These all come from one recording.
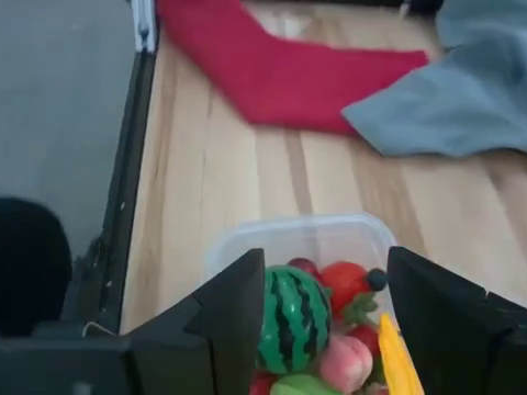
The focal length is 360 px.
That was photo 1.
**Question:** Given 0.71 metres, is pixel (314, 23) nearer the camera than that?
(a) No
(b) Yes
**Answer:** (b)

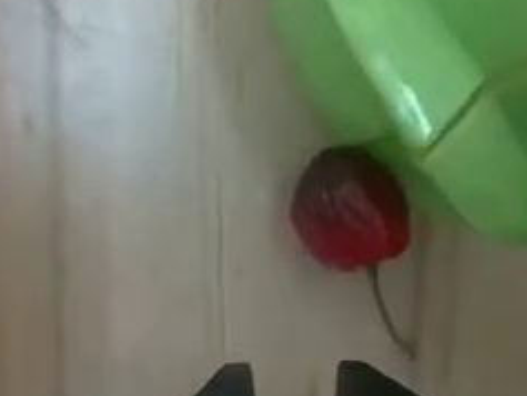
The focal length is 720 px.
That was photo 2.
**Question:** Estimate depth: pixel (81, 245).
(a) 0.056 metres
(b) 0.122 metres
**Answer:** (b)

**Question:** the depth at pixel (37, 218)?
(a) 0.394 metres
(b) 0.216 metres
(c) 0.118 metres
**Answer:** (c)

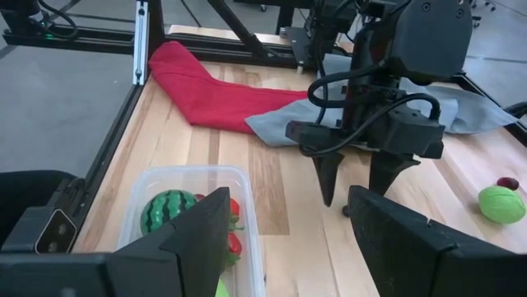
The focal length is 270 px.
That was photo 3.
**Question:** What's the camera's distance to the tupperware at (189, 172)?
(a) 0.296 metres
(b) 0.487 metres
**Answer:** (a)

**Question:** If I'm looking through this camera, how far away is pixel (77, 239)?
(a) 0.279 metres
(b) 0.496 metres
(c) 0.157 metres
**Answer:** (a)

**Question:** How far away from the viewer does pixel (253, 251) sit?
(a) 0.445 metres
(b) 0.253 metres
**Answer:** (b)

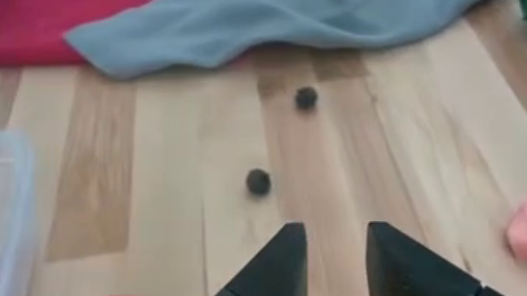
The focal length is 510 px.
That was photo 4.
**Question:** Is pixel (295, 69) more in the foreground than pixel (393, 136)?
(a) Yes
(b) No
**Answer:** (b)

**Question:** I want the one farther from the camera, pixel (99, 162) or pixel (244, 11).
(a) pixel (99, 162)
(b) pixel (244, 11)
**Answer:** (b)

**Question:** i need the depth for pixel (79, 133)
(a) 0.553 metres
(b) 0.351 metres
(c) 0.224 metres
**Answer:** (b)

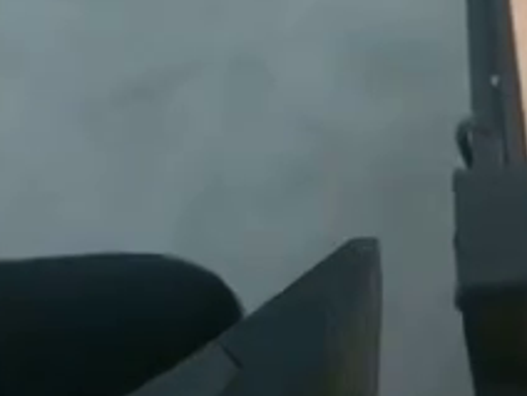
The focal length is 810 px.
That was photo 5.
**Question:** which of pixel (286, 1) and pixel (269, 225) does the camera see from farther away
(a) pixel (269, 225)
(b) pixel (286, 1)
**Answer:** (b)

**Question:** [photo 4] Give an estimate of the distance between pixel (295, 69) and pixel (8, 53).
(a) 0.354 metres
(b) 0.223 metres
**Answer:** (b)

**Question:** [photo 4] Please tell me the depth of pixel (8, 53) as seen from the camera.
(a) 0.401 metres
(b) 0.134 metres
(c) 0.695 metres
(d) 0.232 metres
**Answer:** (a)

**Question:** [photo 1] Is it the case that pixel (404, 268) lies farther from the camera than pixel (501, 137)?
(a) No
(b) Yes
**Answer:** (a)

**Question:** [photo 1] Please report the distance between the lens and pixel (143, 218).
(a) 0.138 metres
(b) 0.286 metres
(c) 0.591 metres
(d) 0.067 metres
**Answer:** (b)

